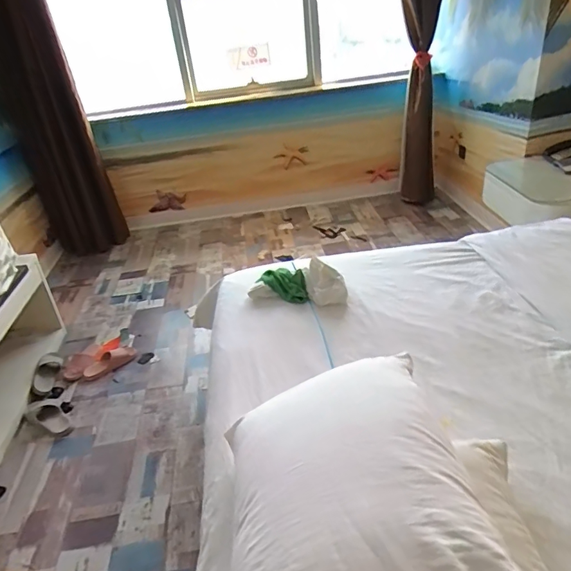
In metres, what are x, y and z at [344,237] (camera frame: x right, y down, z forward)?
(0.355, -0.289, 2.733)

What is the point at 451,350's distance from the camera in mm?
1203

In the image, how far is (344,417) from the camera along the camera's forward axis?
2.266ft

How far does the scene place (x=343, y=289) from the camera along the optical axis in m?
1.428

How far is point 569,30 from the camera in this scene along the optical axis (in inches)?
75.10

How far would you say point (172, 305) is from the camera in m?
2.337

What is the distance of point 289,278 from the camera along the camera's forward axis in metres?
1.513

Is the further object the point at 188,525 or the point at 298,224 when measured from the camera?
the point at 298,224

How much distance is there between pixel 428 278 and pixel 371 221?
4.829 ft

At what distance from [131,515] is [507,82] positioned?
245.0 cm

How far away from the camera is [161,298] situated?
237.4 centimetres

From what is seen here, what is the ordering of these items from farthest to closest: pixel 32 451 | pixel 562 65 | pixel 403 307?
pixel 562 65 > pixel 32 451 > pixel 403 307

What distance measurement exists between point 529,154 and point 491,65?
0.504 metres

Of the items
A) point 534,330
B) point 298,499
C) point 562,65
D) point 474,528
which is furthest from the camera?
point 562,65

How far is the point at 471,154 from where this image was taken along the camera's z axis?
267.7 cm

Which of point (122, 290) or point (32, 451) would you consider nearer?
point (32, 451)

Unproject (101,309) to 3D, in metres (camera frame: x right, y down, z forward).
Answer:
(-0.916, 0.120, 2.256)

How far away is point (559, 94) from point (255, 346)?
182.7cm

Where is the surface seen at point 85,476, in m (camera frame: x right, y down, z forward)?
(-0.663, 0.633, 1.501)

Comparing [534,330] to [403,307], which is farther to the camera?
[403,307]

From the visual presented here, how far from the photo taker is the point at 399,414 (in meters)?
0.689

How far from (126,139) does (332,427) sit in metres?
2.387

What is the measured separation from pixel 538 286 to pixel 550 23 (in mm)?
1264
